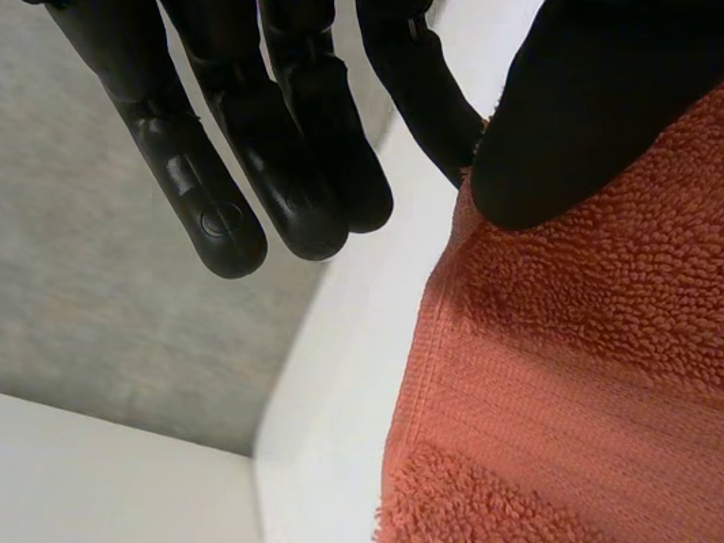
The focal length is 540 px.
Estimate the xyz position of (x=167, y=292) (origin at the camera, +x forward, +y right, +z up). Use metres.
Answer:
(0.542, -0.196, -0.021)

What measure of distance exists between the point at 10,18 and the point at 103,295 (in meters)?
0.26

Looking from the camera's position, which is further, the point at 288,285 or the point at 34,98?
the point at 288,285

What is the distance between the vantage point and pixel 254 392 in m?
0.59

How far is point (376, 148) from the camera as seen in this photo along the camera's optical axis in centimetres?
56.3

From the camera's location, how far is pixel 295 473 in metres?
0.44

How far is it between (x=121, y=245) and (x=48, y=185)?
8.2 cm

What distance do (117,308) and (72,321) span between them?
0.140ft

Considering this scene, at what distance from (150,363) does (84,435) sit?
0.09 metres

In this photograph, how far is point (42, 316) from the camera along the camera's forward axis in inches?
20.33

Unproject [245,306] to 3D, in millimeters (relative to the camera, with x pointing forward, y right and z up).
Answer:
(566, -123, -37)

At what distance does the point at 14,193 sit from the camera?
19.15 inches

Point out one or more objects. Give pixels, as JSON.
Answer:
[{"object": "towel", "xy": [614, 386]}]

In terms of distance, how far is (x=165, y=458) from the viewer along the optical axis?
1.717 feet

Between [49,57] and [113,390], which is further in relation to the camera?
[113,390]

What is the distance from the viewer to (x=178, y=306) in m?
0.55

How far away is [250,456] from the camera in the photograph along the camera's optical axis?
1.978 feet
